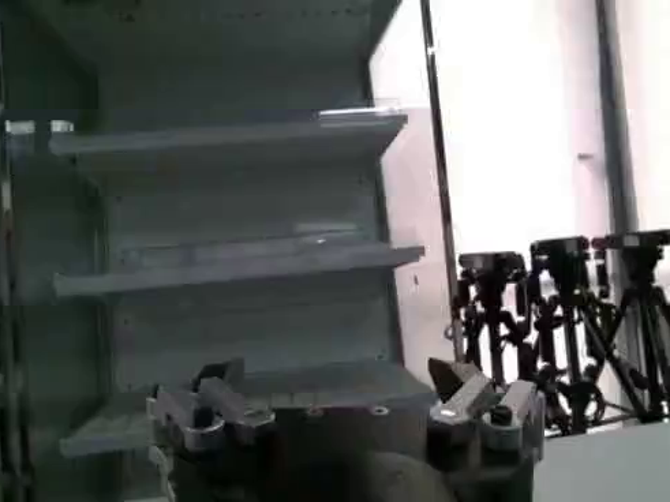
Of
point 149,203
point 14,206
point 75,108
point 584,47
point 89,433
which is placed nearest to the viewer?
point 14,206

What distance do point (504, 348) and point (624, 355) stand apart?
0.58 meters

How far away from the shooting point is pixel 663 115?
6.586 ft

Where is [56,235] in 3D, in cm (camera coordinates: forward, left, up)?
(108.4, 69.6, 3.9)

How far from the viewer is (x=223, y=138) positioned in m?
1.12

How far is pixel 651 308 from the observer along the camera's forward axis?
1.45 meters

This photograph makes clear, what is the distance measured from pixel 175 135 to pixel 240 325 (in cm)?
61.4

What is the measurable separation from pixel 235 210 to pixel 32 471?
87.6cm

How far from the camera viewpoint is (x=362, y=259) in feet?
3.67

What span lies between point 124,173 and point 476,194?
1.30 m

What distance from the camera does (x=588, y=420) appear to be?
4.436ft

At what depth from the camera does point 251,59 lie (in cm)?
151.0

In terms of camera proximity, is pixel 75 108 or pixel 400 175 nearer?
pixel 75 108

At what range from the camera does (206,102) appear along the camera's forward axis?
4.893ft

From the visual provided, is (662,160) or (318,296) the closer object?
(318,296)

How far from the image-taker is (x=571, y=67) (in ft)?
6.41

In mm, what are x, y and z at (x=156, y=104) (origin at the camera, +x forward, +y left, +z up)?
(1459, 592, 484)

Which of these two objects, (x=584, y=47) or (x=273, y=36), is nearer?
(x=273, y=36)

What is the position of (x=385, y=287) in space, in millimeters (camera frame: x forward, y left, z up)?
(1504, -164, -120)

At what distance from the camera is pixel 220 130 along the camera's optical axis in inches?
44.11

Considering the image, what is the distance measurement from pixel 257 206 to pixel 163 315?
1.500ft

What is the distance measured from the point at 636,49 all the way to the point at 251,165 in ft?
5.77

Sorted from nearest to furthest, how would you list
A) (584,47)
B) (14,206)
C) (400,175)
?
(14,206)
(400,175)
(584,47)
